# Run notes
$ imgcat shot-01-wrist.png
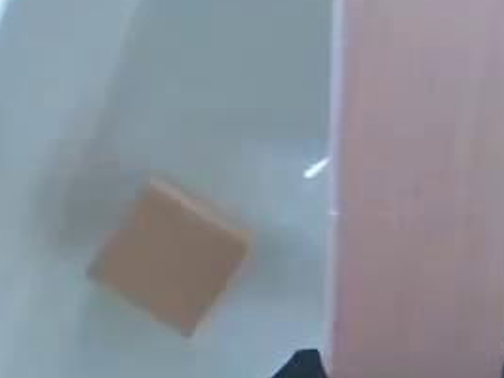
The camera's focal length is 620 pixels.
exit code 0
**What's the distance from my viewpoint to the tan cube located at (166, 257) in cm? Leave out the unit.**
16.4

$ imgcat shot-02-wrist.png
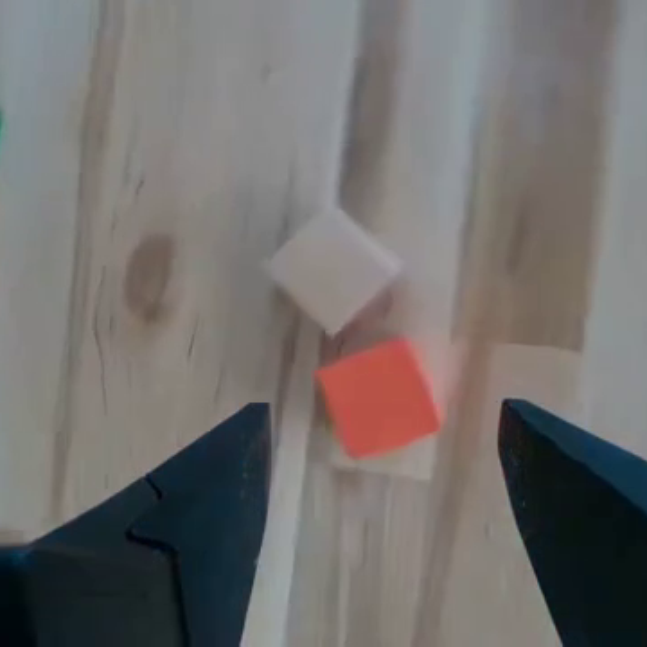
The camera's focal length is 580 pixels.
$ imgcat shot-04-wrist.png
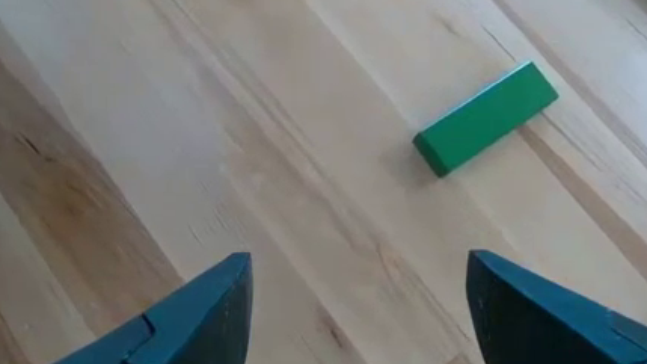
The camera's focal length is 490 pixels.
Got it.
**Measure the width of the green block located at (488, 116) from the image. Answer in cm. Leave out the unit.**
2.4

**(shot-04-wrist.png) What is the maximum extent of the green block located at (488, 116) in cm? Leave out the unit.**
7.7

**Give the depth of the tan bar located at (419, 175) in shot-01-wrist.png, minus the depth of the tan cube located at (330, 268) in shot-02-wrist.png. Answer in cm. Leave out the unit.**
-7.7

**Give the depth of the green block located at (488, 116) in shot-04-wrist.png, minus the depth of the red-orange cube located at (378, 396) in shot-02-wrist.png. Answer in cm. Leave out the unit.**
7.2

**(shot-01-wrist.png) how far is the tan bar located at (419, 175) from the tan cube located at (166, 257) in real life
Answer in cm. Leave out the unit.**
8.9

